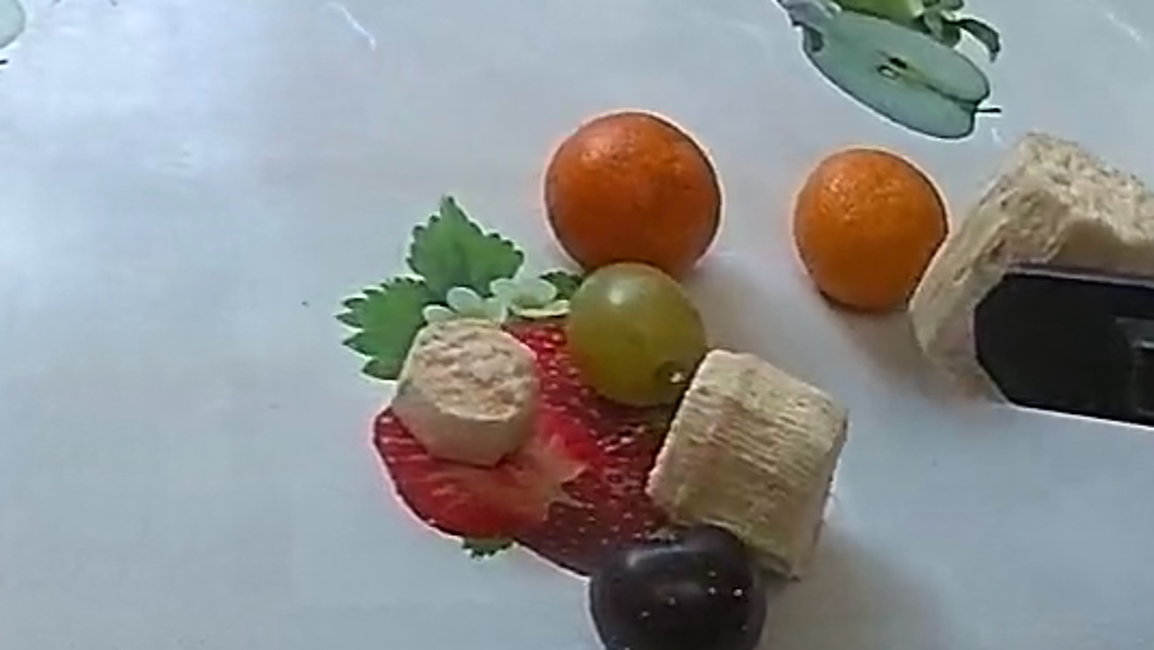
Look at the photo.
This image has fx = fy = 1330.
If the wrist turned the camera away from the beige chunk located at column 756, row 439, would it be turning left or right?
left
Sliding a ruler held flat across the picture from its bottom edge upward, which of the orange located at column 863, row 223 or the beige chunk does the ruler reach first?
the beige chunk
